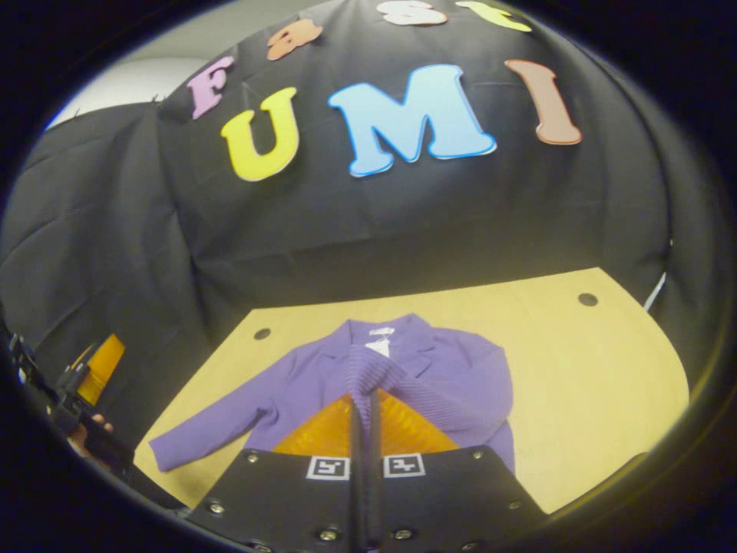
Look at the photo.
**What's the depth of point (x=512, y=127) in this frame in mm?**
approximately 379 millimetres

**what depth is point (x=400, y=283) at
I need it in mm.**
approximately 648 millimetres

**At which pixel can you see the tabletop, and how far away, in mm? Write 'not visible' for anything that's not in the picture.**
(x=562, y=369), 282 millimetres

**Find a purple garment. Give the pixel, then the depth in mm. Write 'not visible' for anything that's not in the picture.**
(x=463, y=375), 333 millimetres

